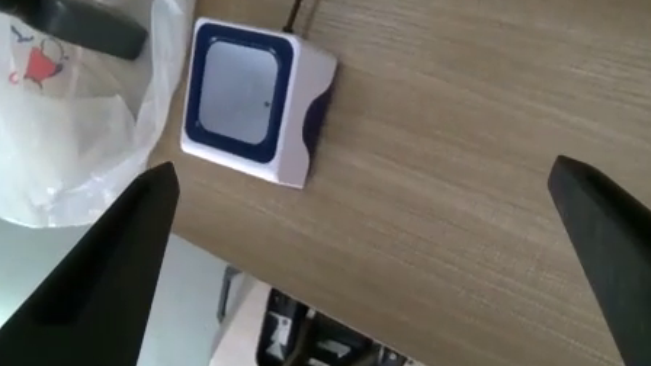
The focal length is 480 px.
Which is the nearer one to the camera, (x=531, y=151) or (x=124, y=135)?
(x=531, y=151)

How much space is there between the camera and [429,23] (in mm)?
336

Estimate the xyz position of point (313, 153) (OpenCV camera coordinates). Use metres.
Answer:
(-0.009, -0.023, 0.368)

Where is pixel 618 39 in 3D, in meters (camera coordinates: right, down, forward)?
(0.178, -0.087, 0.289)

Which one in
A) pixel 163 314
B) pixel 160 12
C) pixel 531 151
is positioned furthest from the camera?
pixel 163 314

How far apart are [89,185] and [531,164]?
350mm

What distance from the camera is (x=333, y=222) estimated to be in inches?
14.14

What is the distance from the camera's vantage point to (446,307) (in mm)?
324

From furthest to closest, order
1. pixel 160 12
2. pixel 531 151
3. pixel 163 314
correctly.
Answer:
pixel 163 314, pixel 160 12, pixel 531 151

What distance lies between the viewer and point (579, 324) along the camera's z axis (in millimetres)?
292

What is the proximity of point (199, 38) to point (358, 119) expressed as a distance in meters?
0.13

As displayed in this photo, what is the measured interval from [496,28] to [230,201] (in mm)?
239

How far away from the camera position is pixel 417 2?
33.9 cm

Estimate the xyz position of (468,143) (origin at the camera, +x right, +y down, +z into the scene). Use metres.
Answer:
(0.097, -0.027, 0.322)

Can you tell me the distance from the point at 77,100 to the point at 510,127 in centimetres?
40.4

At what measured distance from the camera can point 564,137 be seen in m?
0.30

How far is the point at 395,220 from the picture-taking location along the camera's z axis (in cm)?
34.0

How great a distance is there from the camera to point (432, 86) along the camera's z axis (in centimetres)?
33.3

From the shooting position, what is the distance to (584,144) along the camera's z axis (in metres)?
0.29

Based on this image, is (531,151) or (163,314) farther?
(163,314)

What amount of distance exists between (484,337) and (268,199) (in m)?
0.19

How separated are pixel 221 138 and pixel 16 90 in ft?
0.81

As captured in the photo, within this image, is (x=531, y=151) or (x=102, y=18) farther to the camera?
(x=102, y=18)
